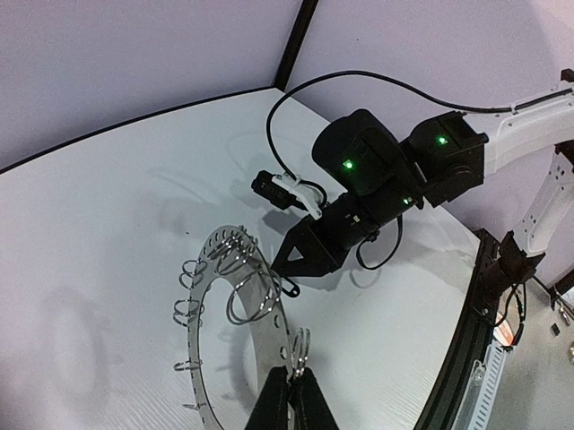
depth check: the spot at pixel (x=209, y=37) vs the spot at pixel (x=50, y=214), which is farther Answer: the spot at pixel (x=209, y=37)
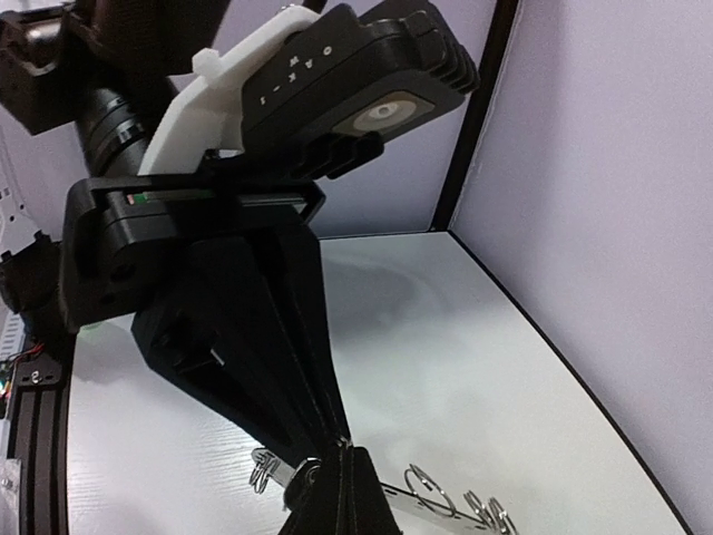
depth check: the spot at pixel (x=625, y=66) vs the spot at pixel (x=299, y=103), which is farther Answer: the spot at pixel (x=625, y=66)
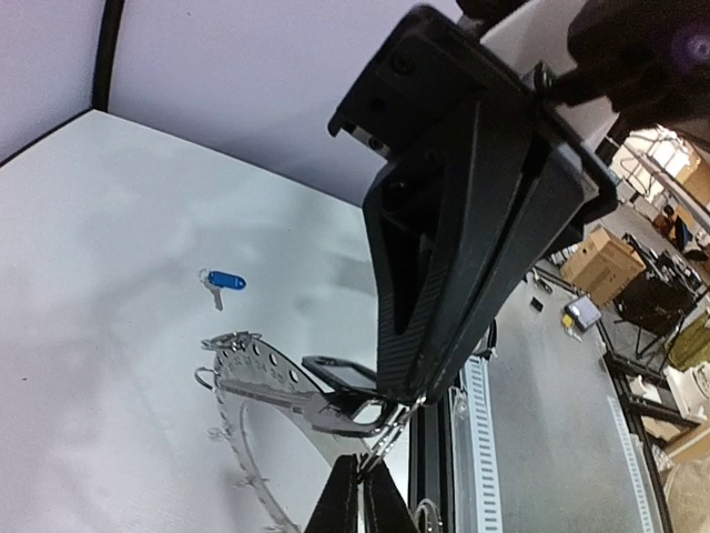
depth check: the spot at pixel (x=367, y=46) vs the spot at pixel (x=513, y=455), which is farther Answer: the spot at pixel (x=367, y=46)
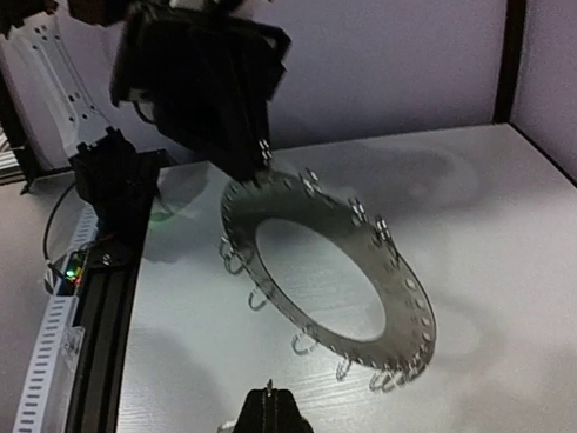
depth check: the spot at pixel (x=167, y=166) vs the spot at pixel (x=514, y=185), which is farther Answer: the spot at pixel (x=167, y=166)
